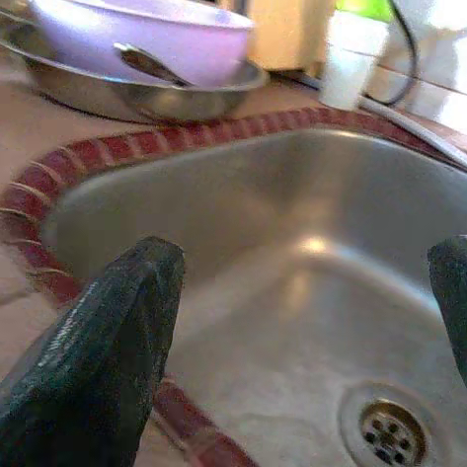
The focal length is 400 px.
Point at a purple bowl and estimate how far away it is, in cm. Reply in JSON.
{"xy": [197, 38], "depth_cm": 23.2}
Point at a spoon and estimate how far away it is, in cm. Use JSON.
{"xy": [136, 57], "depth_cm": 17.8}
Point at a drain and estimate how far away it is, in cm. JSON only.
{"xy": [389, 428], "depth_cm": 29.4}
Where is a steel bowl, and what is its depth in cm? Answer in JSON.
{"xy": [111, 97], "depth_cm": 22.8}
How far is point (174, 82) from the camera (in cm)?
22.4
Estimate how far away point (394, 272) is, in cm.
39.1
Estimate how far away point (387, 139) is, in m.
0.37
